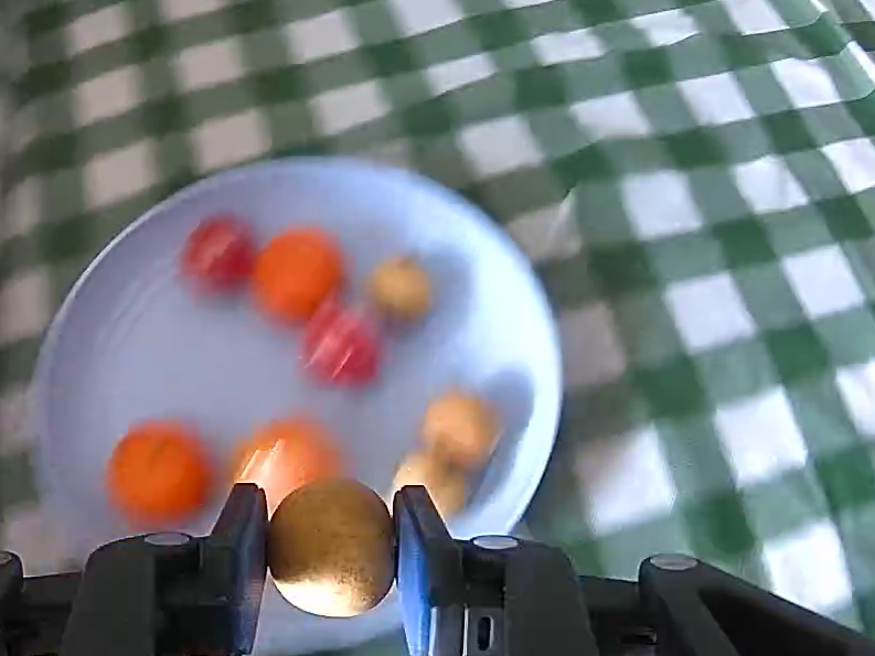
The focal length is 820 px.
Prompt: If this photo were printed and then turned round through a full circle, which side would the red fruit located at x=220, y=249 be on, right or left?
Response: left

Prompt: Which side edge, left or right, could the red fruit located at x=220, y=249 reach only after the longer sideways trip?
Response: right

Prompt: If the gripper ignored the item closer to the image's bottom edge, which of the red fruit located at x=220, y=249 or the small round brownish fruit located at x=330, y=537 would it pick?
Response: the red fruit

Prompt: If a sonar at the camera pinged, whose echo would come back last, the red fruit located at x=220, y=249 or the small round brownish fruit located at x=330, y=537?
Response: the red fruit

